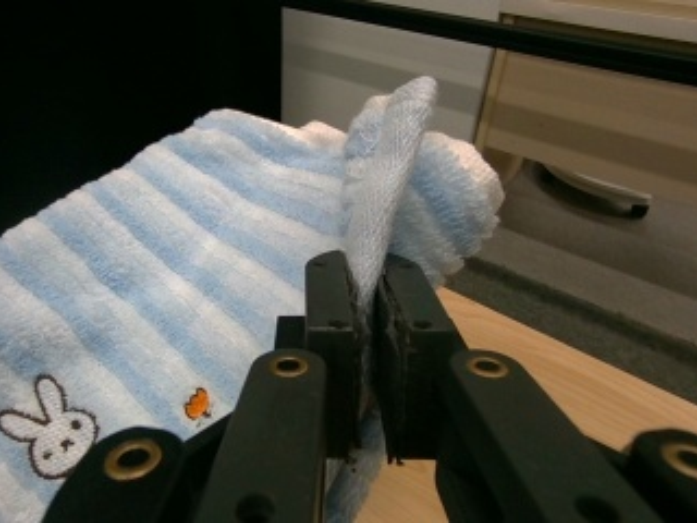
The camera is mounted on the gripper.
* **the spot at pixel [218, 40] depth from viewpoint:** 1.31 meters.
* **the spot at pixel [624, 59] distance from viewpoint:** 0.84 meters.
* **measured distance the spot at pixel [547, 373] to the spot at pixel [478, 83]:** 1.06 meters.
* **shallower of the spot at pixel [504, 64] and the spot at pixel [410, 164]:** The spot at pixel [410, 164].
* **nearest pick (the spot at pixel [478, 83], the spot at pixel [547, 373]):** The spot at pixel [547, 373].
